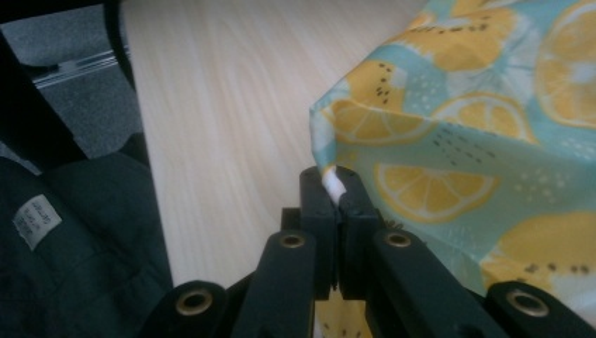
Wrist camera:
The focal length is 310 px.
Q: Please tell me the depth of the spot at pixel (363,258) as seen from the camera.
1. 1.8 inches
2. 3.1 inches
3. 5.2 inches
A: 2
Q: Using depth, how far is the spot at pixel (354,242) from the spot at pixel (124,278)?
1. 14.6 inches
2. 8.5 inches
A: 2
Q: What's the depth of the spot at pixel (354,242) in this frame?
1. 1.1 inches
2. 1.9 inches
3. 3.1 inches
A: 3
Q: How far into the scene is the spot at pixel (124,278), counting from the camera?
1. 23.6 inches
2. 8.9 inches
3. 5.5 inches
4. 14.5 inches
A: 2
